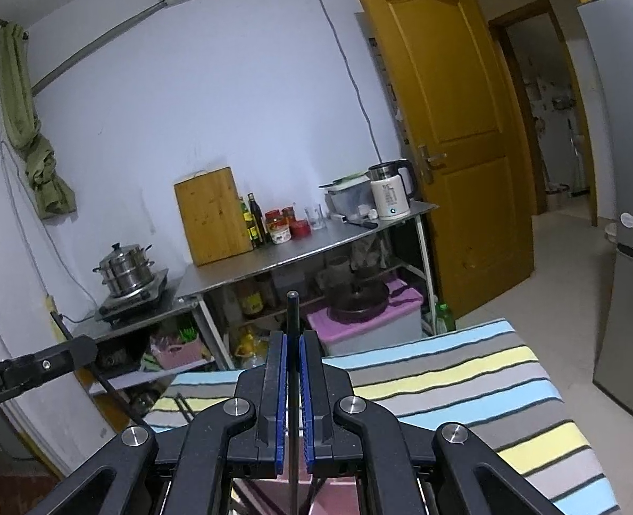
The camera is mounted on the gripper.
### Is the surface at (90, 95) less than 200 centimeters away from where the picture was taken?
yes

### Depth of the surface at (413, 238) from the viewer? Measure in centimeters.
160.4 centimeters

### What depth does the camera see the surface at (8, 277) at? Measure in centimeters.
89.3 centimeters

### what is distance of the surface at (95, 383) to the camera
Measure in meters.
1.224 meters

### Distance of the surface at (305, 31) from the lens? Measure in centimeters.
149.2 centimeters

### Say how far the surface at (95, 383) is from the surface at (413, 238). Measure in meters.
1.735 meters

